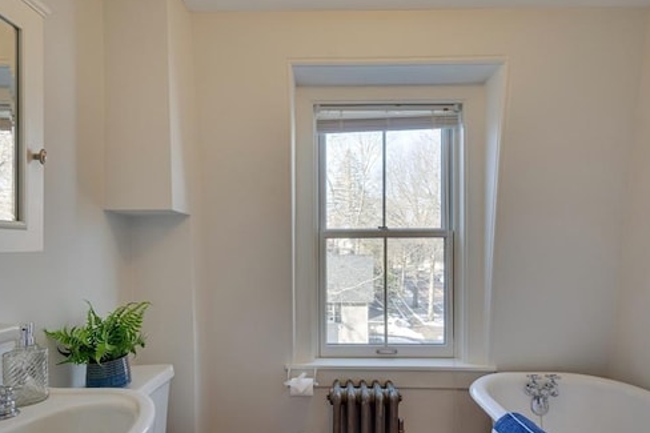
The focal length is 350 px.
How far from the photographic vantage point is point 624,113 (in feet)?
5.46

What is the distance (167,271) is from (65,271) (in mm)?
406

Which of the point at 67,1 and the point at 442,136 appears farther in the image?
the point at 442,136

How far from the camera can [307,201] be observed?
189 cm

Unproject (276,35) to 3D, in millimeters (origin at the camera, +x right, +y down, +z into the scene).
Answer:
(-227, -839, 1676)

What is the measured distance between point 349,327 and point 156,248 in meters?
1.07

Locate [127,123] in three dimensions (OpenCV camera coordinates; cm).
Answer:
(-79, -37, 142)

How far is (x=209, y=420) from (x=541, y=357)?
171 cm

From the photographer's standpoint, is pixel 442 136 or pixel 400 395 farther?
pixel 442 136

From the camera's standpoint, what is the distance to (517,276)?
174 centimetres

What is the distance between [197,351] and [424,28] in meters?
1.81

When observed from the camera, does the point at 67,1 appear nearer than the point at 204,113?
Yes

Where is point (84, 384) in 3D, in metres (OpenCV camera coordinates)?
(-0.87, 0.61, 1.23)

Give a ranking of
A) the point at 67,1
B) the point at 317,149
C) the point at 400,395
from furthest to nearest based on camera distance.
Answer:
the point at 317,149
the point at 400,395
the point at 67,1

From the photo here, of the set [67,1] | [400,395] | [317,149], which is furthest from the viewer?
[317,149]

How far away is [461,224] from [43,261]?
5.94 ft

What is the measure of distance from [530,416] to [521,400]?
0.08 meters

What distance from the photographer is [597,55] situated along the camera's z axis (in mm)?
1647

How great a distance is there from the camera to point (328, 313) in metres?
1.93

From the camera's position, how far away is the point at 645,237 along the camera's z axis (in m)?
1.60

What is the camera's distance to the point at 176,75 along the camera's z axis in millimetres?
1497

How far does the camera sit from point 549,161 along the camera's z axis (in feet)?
5.58

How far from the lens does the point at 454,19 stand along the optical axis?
166 centimetres
